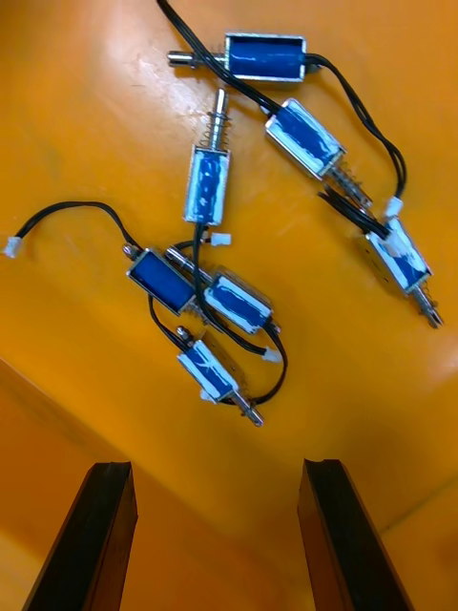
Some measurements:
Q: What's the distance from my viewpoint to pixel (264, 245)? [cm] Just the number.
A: 16.8
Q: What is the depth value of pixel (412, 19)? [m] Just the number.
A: 0.143
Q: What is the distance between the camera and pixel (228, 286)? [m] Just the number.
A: 0.161
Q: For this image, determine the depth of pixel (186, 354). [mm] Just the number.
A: 170
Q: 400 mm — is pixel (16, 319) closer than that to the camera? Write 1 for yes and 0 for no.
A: 1
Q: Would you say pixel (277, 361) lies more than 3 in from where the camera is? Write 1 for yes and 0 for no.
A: 1
